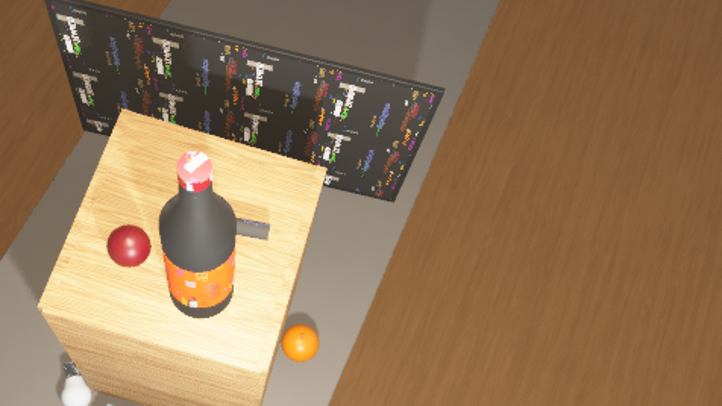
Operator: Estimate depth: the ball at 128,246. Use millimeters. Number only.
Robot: 898
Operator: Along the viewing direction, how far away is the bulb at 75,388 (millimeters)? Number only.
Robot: 1212
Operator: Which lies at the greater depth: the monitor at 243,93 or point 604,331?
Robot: point 604,331
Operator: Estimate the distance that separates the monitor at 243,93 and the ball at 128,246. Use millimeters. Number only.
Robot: 376
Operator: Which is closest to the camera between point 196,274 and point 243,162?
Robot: point 196,274
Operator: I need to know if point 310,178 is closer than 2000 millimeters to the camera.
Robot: yes
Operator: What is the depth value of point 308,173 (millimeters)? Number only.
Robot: 1034
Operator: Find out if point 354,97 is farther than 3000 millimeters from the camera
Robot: no
